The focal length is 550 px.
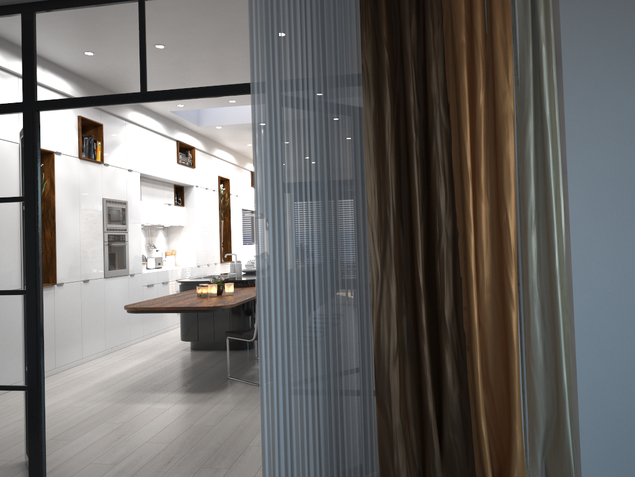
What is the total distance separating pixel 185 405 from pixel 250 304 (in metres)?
2.26

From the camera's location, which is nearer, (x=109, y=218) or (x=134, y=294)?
(x=109, y=218)

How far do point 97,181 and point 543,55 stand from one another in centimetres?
582

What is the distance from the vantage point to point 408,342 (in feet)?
7.61

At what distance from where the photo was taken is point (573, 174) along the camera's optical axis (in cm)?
235

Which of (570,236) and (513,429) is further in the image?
(570,236)

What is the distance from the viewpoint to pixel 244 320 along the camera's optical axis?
6.71 m

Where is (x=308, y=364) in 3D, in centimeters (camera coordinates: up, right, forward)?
(-63, -4, 247)

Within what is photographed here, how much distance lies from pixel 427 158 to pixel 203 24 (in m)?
1.42

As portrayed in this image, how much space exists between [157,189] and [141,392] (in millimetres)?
4492

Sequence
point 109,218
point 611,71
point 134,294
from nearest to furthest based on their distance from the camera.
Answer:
point 611,71
point 109,218
point 134,294

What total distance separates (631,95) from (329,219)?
1384 millimetres

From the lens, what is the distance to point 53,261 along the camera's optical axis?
233 inches

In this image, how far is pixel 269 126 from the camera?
2.55 meters

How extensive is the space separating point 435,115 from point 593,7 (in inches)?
32.3

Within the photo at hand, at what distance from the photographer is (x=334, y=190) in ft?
8.18

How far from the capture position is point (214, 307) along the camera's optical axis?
188 inches

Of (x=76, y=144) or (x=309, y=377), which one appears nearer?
(x=309, y=377)

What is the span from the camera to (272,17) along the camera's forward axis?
2569 millimetres

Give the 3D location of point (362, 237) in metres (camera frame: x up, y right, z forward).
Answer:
(-0.06, 0.20, 2.44)

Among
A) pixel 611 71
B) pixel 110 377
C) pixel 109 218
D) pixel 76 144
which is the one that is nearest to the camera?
pixel 611 71

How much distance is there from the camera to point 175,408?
4.50 metres

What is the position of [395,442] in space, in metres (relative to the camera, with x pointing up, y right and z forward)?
(-0.88, 0.32, 2.22)
